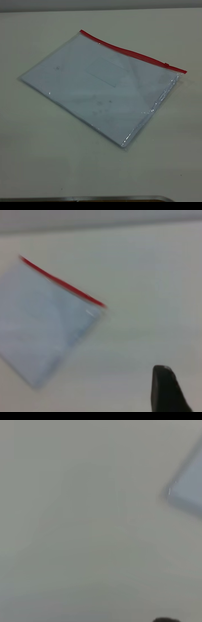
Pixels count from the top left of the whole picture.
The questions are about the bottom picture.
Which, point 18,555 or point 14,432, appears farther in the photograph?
point 14,432

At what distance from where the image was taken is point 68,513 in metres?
0.573

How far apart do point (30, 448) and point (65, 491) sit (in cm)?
9.2

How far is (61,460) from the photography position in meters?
0.624

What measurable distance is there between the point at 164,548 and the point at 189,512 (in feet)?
0.210

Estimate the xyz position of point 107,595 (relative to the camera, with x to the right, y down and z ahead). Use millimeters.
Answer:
(7, 85, 509)

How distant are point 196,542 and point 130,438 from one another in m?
0.186

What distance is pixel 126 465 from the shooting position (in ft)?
2.038

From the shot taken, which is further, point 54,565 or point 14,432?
point 14,432

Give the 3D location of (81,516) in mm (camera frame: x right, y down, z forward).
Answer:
(-25, -6, 572)

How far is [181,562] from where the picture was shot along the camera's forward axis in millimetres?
537

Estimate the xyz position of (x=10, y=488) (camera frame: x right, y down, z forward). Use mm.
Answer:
(-120, -44, 595)

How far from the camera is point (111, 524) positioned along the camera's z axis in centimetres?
56.5

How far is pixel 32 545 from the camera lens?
544 mm

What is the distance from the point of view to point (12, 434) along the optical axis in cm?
65.0

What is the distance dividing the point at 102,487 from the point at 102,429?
0.347 feet

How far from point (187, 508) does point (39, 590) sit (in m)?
0.214

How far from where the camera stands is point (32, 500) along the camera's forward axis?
58.3cm

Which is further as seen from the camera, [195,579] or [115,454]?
[115,454]

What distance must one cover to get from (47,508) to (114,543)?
10.0 centimetres

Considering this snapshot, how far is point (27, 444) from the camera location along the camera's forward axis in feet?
2.098
